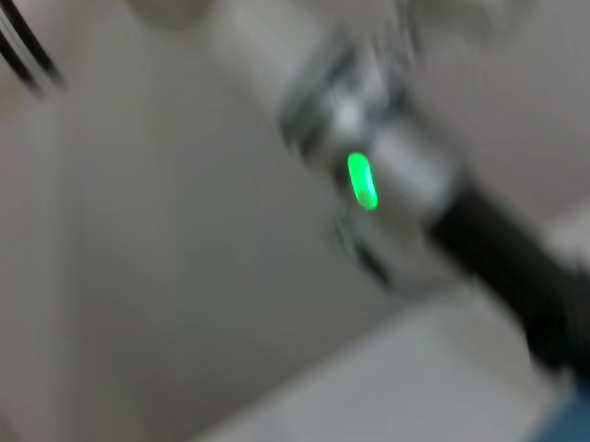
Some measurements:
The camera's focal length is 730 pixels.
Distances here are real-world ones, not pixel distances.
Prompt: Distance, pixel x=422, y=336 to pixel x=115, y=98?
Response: 53.7 centimetres

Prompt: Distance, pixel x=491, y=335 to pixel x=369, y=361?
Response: 12.0 centimetres

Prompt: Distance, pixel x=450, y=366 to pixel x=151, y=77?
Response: 55.9 centimetres

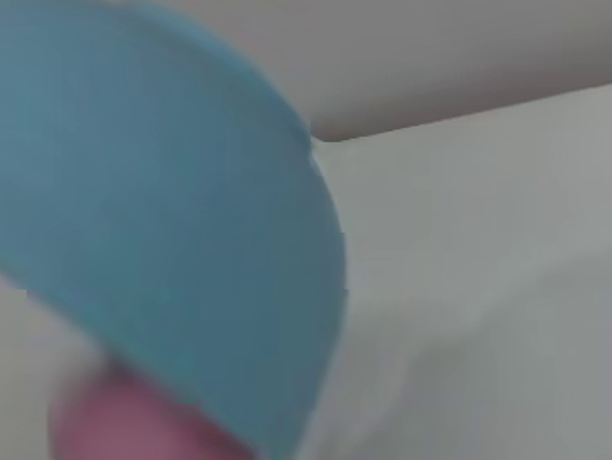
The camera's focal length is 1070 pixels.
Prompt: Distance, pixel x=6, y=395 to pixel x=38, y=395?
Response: 3.6 centimetres

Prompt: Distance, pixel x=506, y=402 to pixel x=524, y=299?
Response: 4.9 centimetres

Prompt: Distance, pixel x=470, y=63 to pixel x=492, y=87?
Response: 1.9 centimetres

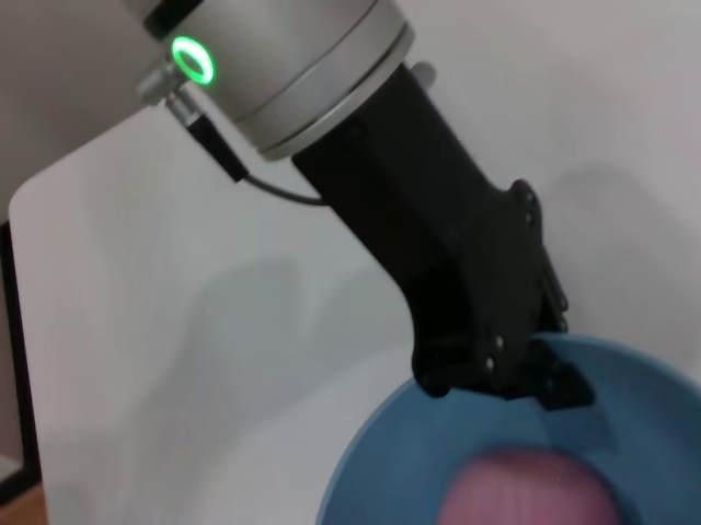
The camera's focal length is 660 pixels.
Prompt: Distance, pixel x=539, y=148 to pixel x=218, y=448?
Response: 26.9 centimetres

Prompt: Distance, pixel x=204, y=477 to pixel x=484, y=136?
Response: 27.6 centimetres

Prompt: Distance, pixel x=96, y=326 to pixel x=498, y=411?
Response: 29.7 centimetres

